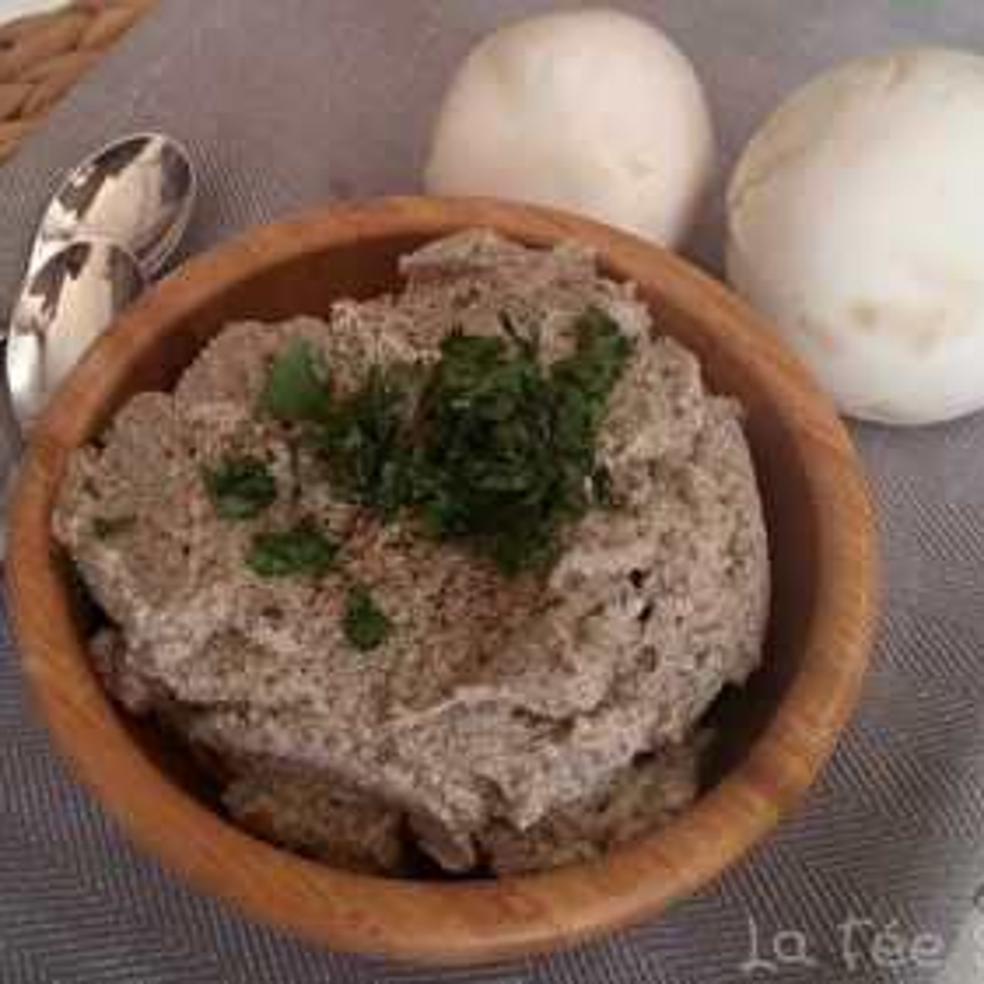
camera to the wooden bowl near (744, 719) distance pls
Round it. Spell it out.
thirteen inches
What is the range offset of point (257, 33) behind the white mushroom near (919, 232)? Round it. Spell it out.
four inches
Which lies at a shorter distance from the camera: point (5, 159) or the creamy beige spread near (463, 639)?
the creamy beige spread near (463, 639)
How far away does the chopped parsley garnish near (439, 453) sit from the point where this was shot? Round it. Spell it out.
twelve inches
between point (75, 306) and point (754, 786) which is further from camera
point (75, 306)
